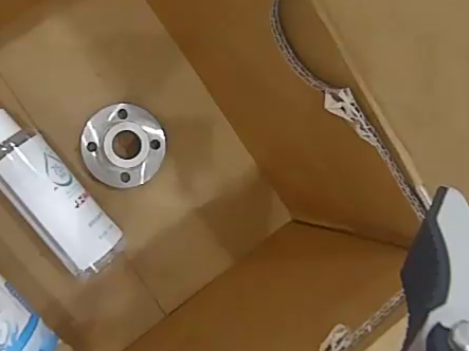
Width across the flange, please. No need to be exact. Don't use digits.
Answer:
Fifty-six millimetres
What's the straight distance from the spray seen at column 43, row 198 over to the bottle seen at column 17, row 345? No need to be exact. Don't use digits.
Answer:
Eighty-three millimetres
